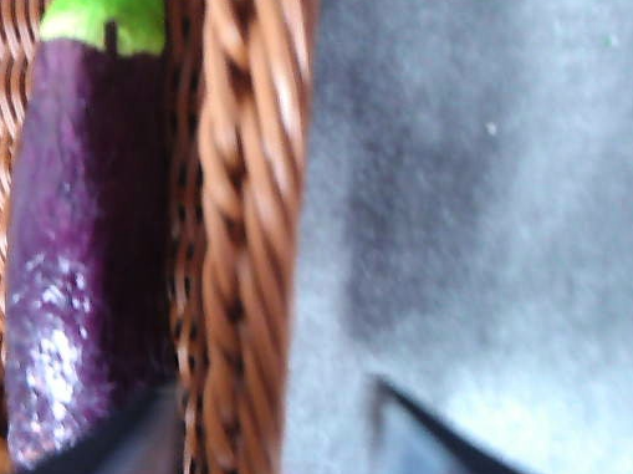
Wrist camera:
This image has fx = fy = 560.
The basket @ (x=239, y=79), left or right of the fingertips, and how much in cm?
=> left: 0.7
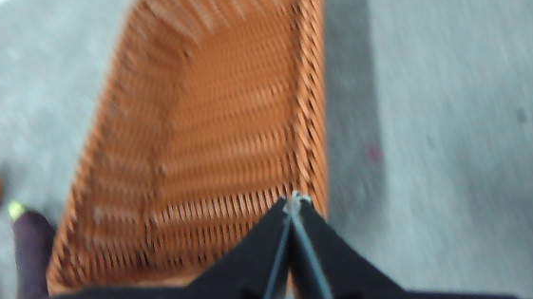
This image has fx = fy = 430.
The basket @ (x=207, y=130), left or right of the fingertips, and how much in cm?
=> left: 7.1
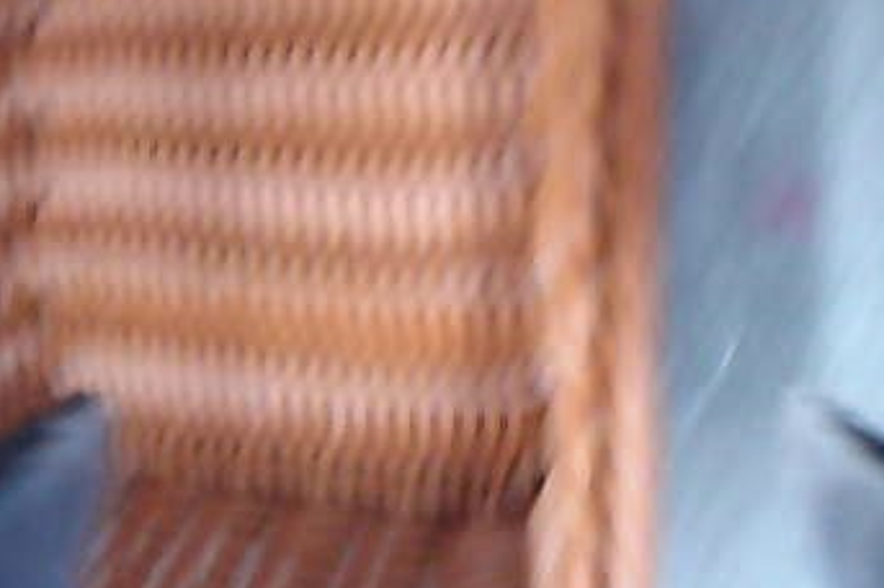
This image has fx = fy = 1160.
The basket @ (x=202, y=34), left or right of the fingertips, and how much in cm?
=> left: 6.1
